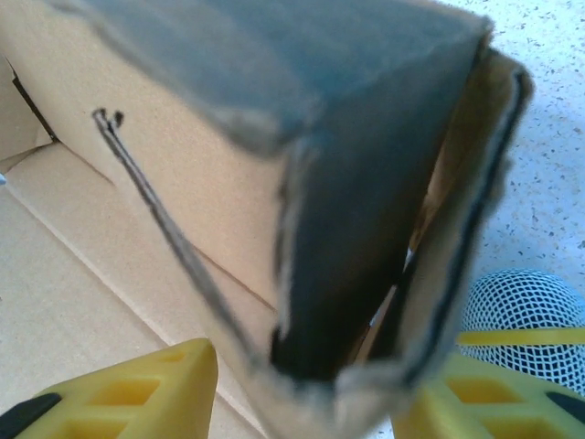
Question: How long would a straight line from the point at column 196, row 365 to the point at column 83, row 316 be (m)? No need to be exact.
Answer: 0.17

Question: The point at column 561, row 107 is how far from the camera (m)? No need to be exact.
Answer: 0.21

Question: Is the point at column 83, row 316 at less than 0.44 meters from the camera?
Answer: Yep

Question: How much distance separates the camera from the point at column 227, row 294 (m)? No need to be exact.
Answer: 0.20

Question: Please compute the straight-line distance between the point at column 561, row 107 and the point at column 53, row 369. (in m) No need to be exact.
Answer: 0.34

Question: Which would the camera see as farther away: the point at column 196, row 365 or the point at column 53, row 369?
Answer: point at column 53, row 369

